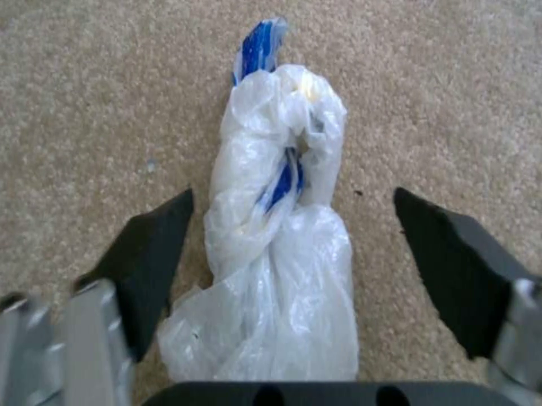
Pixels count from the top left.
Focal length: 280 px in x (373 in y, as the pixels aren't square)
<question>Estimate the true distance between point (109, 275) and point (18, 277). In inches, please.</question>
<answer>4.6</answer>
<question>need distance point (29, 212) to point (113, 62)
In inches, please.</question>
<answer>4.0</answer>
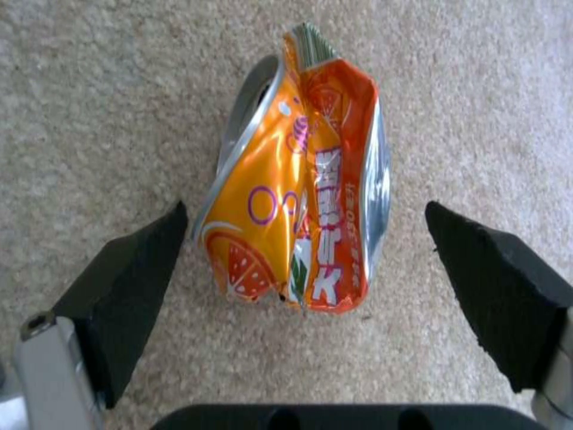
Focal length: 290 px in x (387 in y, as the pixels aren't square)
<question>Estimate the true distance between point (413, 98) and point (15, 238). In inches, please.</question>
<answer>8.5</answer>
<question>need distance point (476, 323) to point (193, 157)
In inches, please.</question>
<answer>4.5</answer>
